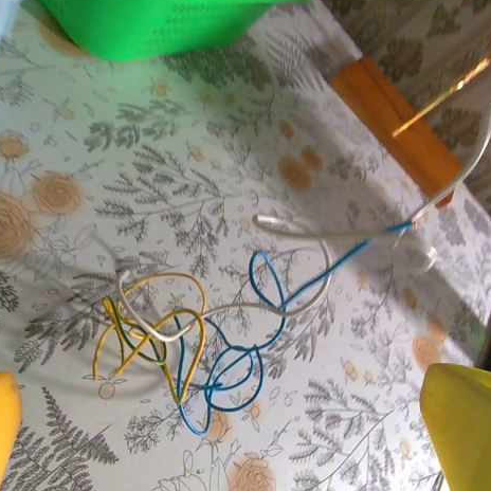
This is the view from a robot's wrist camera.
What side-to-side motion aligns the claw with the green basket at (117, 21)? [millimeters] 65 to the left
Would the hand remain short of the green basket following a 390 mm forward move along its axis? nope
In the image, to point at the green basket, up or down for the end effector? up
